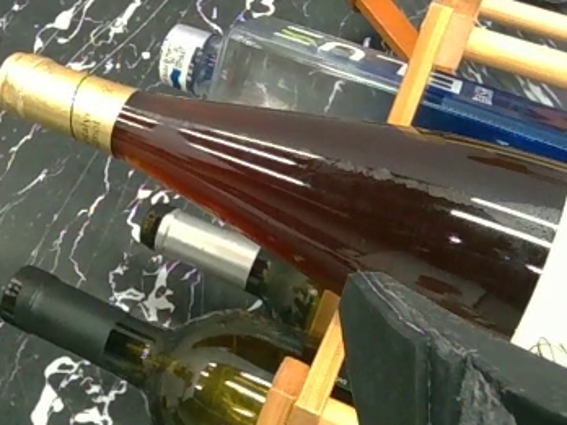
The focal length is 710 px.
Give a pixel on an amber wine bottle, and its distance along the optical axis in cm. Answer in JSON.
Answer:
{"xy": [310, 171], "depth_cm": 24.6}

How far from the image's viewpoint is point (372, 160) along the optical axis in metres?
0.24

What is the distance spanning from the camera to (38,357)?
0.46 m

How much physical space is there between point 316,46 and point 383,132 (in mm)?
110

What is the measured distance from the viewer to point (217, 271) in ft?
1.29

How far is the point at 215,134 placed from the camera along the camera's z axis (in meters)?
0.26

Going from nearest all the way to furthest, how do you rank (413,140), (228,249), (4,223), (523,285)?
(523,285) → (413,140) → (228,249) → (4,223)

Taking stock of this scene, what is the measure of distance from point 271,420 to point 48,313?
0.426ft

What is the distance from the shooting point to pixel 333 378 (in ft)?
0.77

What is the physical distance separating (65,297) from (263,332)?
0.09 m

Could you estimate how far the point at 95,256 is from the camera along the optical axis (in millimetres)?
484

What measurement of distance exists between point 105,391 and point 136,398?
0.02m

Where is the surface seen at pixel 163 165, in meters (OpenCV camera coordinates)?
(-0.046, -0.018, 0.266)

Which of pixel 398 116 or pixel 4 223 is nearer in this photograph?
pixel 398 116

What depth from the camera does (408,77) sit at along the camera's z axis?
11.03 inches

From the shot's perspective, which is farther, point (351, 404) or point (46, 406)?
point (46, 406)

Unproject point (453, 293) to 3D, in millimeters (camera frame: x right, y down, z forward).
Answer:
(53, 26, 234)

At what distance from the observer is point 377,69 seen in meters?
0.34
